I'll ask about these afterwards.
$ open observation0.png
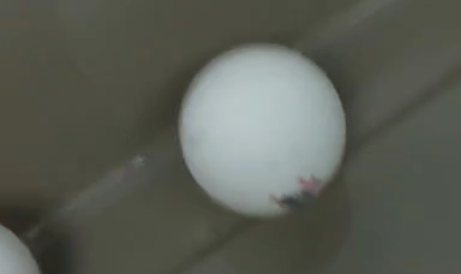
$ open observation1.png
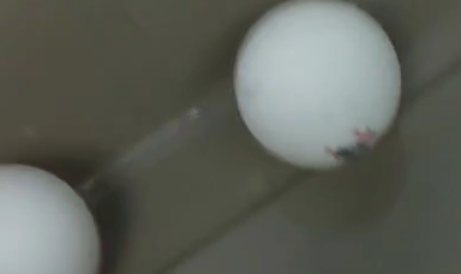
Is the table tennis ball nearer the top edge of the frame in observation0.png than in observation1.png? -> no
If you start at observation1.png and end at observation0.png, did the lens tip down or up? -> up
